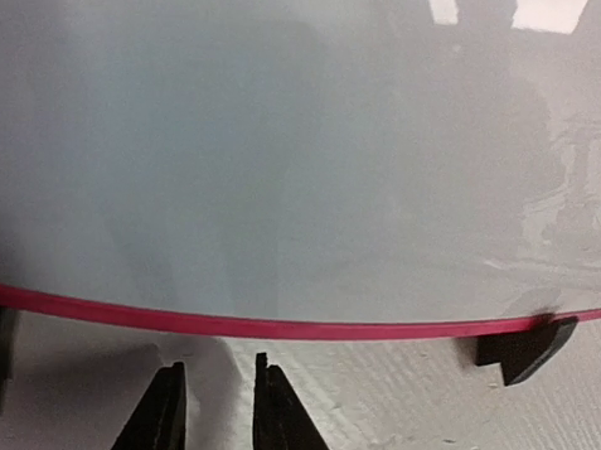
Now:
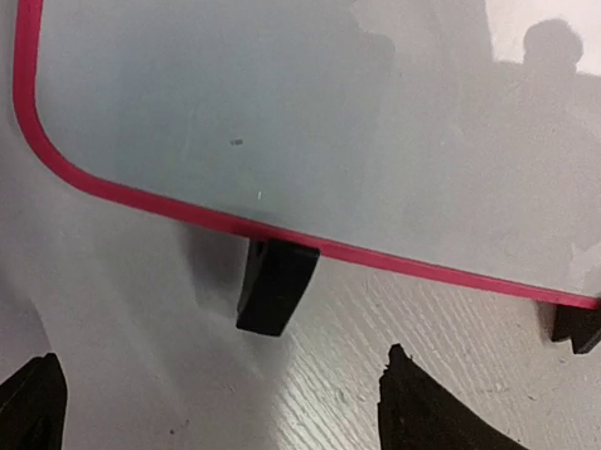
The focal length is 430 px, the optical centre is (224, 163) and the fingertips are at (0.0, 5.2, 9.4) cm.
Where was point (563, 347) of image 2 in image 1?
[494, 371]
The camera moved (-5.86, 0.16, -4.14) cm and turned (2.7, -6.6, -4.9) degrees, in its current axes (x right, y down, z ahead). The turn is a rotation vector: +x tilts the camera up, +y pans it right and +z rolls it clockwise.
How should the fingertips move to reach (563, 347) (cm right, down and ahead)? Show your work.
Same point in image 1: (494, 371)
Lens distortion: too large to triangulate
Depth by eye ≈ 15.1 cm
Right of the camera ≈ 16.6 cm
Down from the camera ≈ 9.0 cm
Offset = (right, down, depth) - fingertips = (16.6, 9.0, 15.1) - (0.0, 5.2, 9.4) = (16.6, 3.8, 5.7) cm
Between the fingers? no
